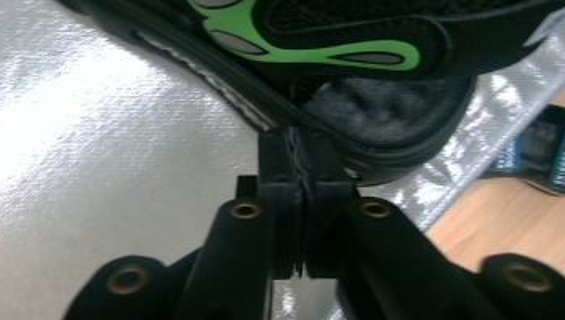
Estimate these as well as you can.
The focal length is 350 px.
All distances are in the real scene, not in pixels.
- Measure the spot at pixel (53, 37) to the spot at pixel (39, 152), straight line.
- about 3.7 inches
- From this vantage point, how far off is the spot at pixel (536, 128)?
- about 12.5 inches
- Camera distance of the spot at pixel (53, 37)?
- about 10.6 inches
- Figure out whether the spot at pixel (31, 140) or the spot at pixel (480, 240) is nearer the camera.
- the spot at pixel (31, 140)
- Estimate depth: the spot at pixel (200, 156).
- about 11.6 inches
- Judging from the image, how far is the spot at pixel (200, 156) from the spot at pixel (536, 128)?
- about 11.7 inches
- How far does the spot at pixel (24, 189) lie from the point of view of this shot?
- about 10.5 inches
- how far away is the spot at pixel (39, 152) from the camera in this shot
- about 10.6 inches
